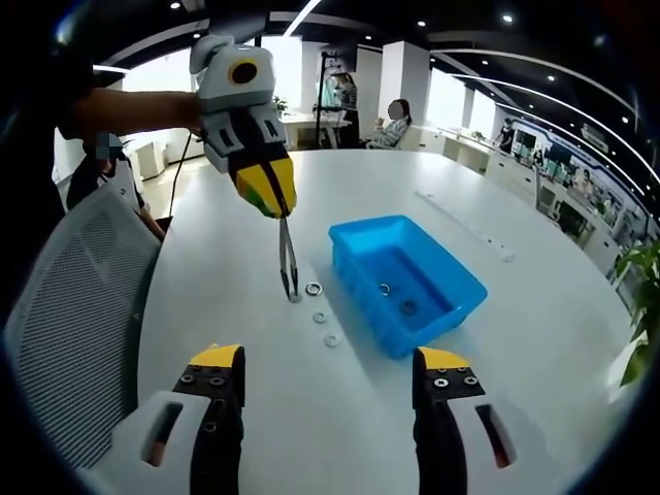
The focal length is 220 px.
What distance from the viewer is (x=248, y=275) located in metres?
0.263

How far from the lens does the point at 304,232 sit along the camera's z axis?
345mm

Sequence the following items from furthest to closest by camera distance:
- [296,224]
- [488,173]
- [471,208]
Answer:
[488,173]
[471,208]
[296,224]

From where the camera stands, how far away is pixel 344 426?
13.5 centimetres

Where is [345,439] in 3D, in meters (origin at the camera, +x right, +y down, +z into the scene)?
(0.012, 0.149, 0.125)

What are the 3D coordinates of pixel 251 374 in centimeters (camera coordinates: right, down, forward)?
(-7.2, 11.1, 16.5)

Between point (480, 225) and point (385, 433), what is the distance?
18.18 inches

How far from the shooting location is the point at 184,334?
0.185 m

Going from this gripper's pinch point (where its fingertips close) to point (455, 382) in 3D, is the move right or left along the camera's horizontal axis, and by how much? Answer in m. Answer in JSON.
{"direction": "right", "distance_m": 0.067}

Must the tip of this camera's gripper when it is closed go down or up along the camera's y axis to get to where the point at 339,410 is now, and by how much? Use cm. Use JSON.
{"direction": "down", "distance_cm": 7.0}

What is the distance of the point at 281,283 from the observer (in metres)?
0.258

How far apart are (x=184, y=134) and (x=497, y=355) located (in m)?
4.757

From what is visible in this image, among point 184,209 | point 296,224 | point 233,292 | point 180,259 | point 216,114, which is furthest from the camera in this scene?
point 184,209

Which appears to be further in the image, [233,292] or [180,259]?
[180,259]

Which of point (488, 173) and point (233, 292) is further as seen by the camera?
point (488, 173)

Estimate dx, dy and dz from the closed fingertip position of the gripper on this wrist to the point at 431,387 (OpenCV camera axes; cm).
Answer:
(5.1, 1.2, -3.2)

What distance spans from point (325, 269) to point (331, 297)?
47mm

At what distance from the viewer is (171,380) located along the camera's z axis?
142mm

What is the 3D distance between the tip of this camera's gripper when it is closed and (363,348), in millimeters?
82

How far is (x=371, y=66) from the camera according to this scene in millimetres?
3027

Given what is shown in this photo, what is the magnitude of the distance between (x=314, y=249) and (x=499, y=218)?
0.514m

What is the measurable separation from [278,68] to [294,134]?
5.225 ft

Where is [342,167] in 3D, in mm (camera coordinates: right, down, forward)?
(35, -259, 631)

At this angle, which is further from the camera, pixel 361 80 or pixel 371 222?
pixel 361 80

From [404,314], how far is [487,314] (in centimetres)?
12.5

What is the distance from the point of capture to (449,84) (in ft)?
10.826

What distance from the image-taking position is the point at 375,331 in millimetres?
204
